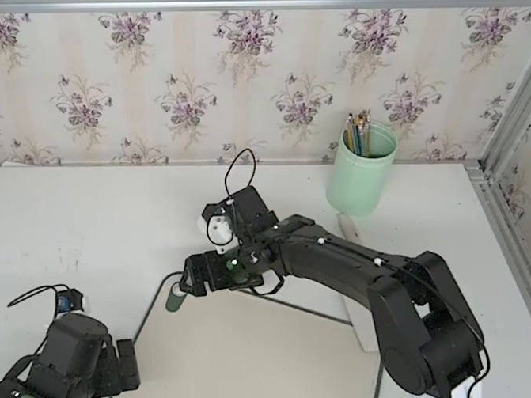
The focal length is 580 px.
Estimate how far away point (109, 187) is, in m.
1.25
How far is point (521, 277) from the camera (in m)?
1.08
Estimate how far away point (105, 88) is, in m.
1.14
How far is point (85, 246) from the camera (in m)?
1.10
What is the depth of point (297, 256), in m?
0.73
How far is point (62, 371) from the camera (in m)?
0.63
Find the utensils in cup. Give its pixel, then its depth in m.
(358, 126), 1.050 m
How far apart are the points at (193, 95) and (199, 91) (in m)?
0.01
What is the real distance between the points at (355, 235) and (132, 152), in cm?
49.9
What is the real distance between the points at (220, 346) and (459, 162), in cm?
72.3
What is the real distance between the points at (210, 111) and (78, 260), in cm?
40.2
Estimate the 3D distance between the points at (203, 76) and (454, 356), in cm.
72.2
